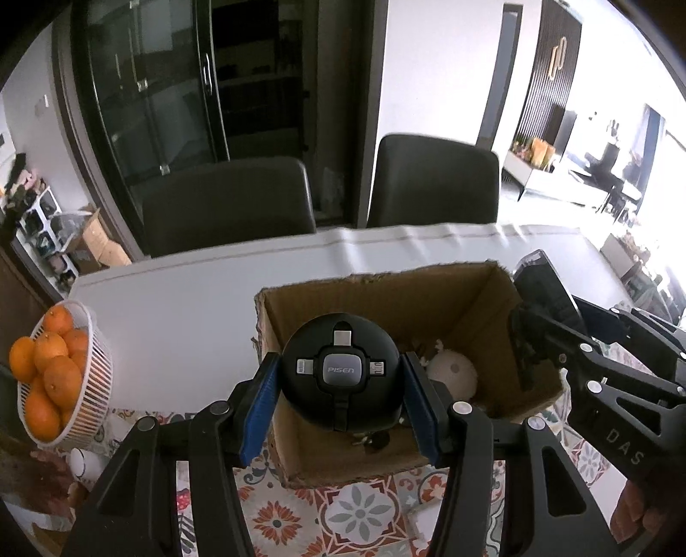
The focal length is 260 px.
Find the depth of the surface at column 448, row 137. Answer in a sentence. Its depth is about 45.2 inches.
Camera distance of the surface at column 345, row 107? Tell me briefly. Looks like 44.7 inches.
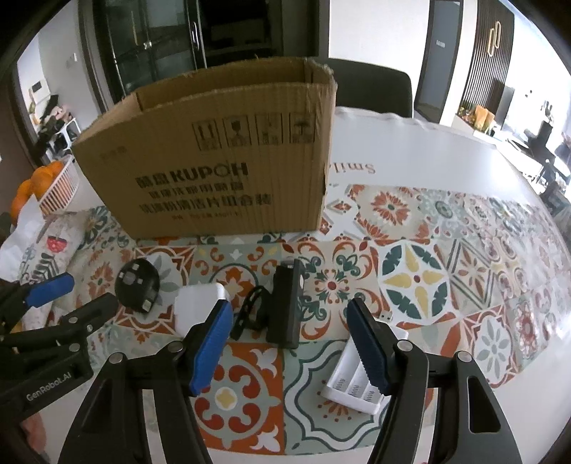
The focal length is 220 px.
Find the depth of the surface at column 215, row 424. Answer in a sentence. Its depth is about 5.0 inches.
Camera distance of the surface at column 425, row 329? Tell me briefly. Looks like 6.6 inches.
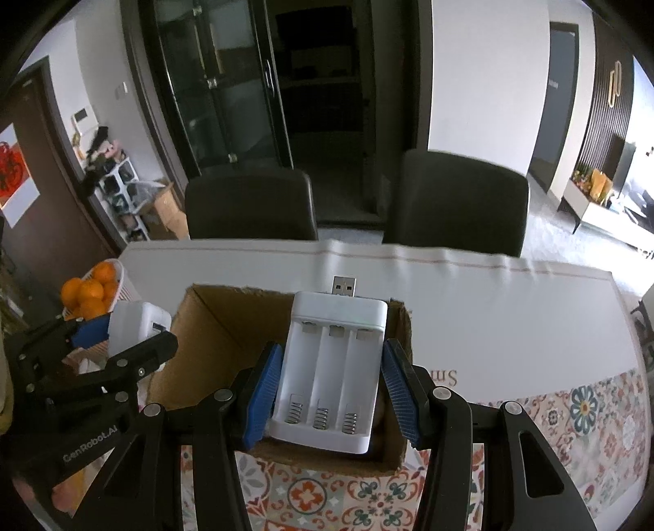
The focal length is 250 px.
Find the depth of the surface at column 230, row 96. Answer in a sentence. Its depth is about 39.8 inches.
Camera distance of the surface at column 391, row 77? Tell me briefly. Looks like 37.2 inches.
